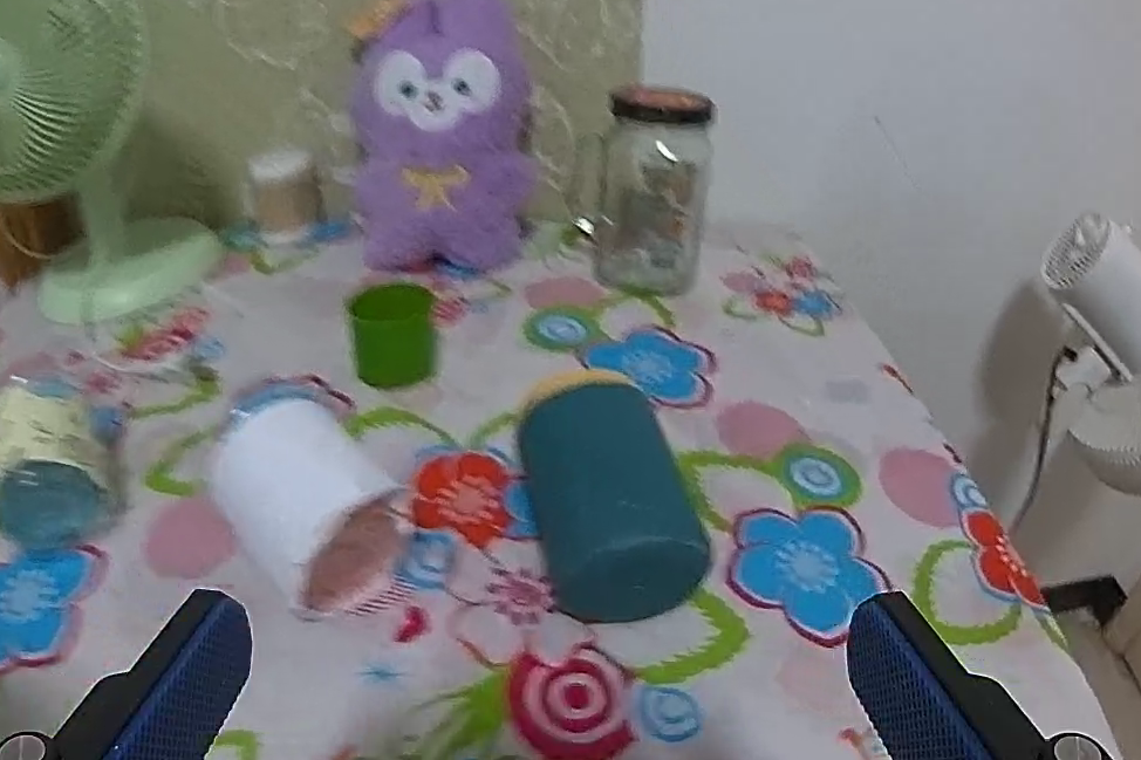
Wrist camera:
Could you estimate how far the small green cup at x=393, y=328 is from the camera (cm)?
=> Roughly 39 cm.
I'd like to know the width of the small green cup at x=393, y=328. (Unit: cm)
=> 5 cm wide.
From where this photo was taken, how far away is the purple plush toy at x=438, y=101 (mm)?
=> Roughly 490 mm from the viewpoint.
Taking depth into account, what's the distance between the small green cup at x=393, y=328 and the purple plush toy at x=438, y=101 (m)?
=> Roughly 0.20 m.
